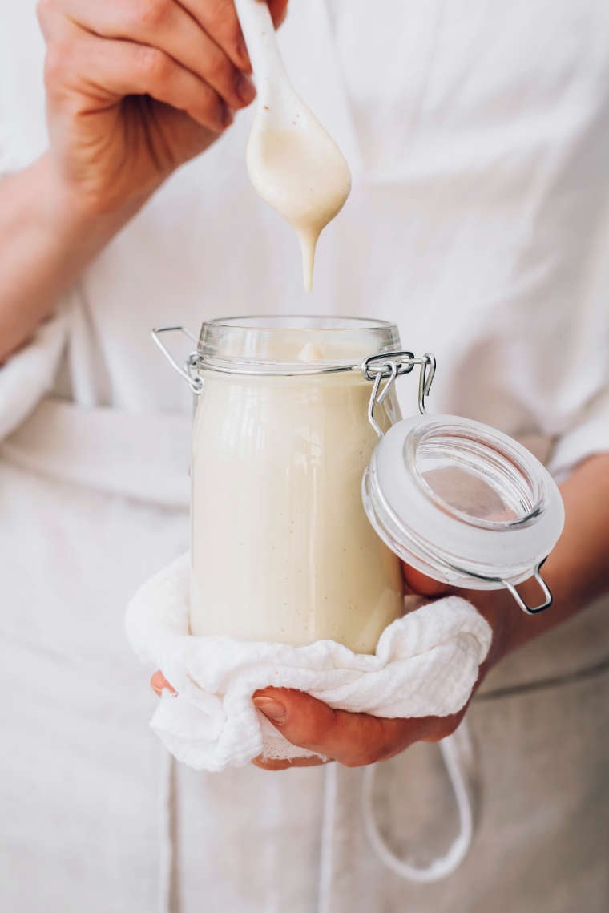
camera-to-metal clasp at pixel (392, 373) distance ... 0.538 meters
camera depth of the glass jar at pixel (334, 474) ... 0.540 meters
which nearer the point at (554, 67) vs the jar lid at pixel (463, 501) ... The jar lid at pixel (463, 501)
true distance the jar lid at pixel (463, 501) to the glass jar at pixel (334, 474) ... 0.056 meters
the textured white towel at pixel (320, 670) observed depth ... 0.535 meters
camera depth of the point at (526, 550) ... 0.503 meters
